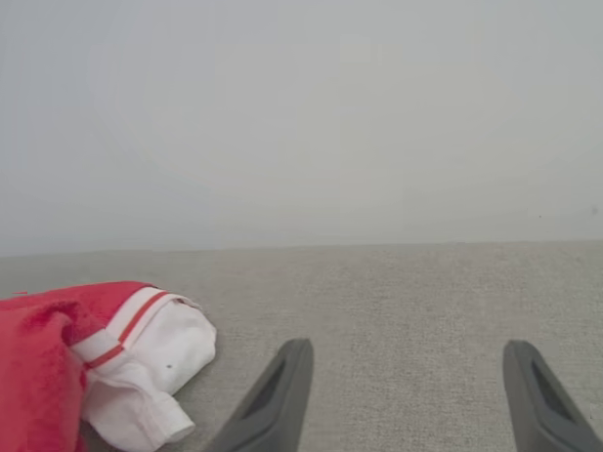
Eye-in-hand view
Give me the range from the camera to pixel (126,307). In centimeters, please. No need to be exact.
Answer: 30
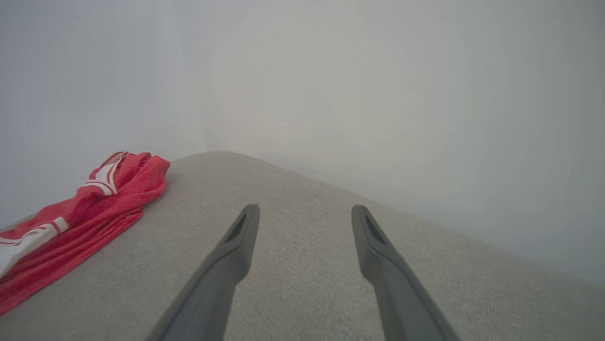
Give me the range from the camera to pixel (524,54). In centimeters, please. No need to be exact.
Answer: 32
